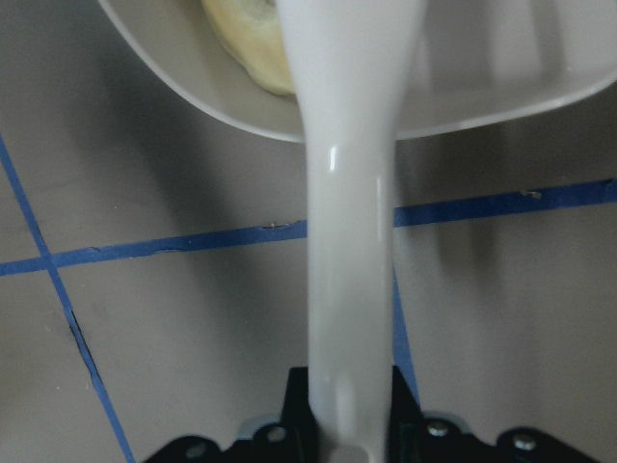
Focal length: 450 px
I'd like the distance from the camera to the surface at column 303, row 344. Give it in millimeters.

262

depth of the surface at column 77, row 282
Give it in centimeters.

31

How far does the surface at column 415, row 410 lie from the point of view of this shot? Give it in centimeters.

13

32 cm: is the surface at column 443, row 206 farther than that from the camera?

no

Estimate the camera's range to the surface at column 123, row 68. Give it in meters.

0.24

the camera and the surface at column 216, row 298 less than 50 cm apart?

yes

